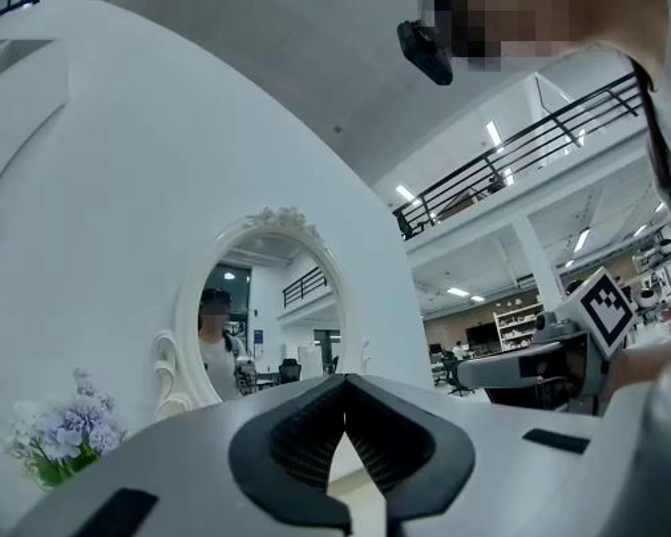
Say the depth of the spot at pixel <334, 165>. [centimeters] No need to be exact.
About 113 cm
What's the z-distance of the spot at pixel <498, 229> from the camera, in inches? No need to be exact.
About 91 in
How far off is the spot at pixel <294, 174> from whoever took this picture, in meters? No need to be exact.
About 0.83 m
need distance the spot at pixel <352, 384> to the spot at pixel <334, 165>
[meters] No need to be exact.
About 1.24 m
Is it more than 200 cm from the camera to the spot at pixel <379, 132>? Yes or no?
Yes
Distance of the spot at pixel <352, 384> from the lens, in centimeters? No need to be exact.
About 9 cm
